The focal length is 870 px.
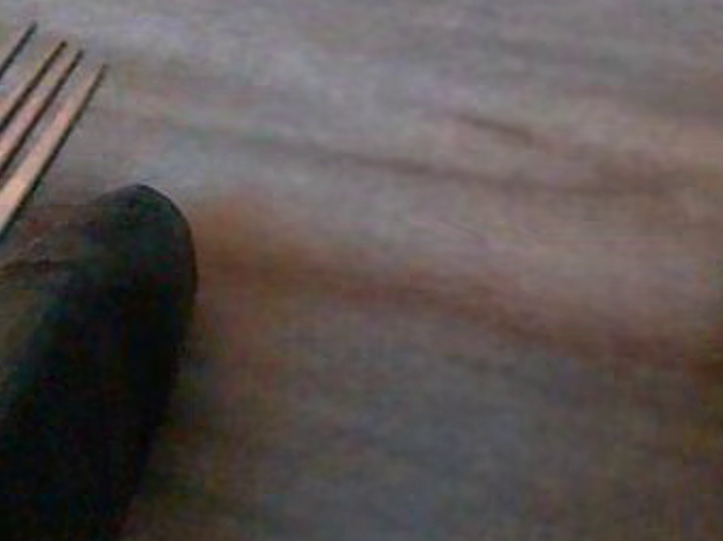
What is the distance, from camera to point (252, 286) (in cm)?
10.4

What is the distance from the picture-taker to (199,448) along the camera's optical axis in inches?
3.61

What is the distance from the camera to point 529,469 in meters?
0.088

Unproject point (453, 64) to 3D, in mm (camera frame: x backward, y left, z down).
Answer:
(-126, -14, -31)

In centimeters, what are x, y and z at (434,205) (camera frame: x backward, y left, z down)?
(-10.9, -0.9, -0.8)

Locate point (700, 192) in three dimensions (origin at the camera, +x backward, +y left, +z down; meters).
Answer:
(-0.108, -0.044, -0.010)

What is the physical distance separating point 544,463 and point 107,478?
1.65 inches

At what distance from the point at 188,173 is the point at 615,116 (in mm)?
59

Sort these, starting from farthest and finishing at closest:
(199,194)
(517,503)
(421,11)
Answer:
(421,11), (199,194), (517,503)

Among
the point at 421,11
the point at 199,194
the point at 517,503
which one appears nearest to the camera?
the point at 517,503

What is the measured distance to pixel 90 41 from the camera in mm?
133

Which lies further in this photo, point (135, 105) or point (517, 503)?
point (135, 105)

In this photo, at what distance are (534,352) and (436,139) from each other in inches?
1.38

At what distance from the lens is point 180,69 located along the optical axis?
0.128m

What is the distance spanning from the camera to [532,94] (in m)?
0.120

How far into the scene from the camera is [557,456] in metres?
0.088

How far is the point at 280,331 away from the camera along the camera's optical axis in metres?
0.100

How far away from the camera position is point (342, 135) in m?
0.118

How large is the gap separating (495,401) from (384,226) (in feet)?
0.089

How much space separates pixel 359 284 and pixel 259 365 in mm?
15

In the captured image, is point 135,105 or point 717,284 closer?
point 717,284

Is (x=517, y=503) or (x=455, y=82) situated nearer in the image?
(x=517, y=503)

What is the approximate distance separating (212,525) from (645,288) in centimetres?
5.4
